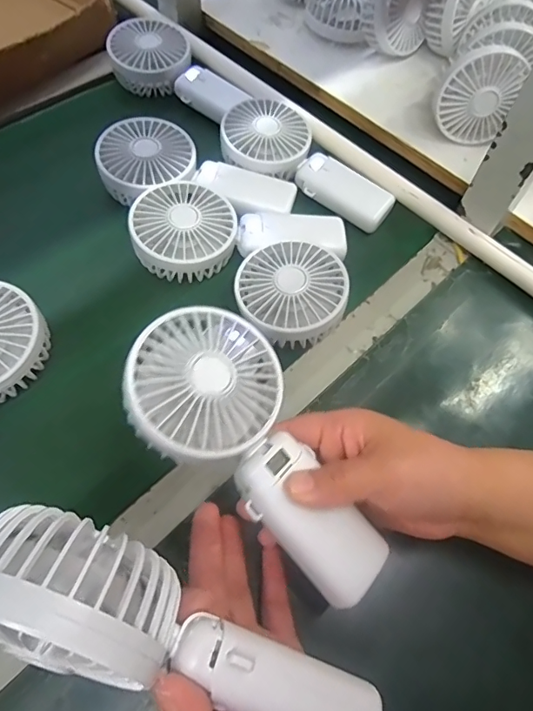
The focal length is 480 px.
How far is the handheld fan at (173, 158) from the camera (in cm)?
45.4
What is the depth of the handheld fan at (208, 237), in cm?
42.8
